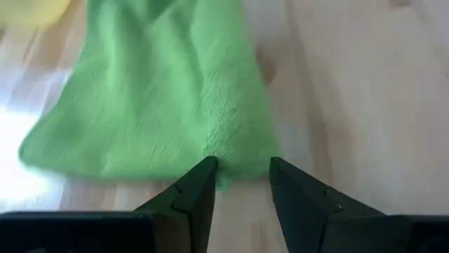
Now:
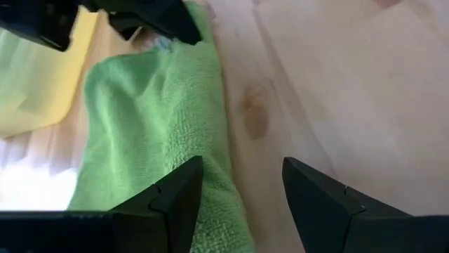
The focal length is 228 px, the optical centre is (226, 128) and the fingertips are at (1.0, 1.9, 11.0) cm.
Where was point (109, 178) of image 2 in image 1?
[103, 93]
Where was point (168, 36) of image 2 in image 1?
out of view
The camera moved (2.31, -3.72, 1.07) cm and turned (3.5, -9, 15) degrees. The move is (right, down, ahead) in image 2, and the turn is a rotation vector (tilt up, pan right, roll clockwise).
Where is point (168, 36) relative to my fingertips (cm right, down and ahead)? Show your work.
Same point in image 1: out of view, so can't triangulate
Depth ≈ 19.6 cm
Right of the camera = (x - centre x) * depth / focal length = (168 - 226) * 19.6 / 228 = -5.0 cm
Down from the camera = (y - centre y) * depth / focal length = (36 - 128) * 19.6 / 228 = -7.9 cm
Offset = (right, down, depth) - fingertips = (-5.0, -7.9, 19.6) - (1.0, 1.9, 11.0) = (-6.0, -9.8, 8.6) cm
Between the fingers? no
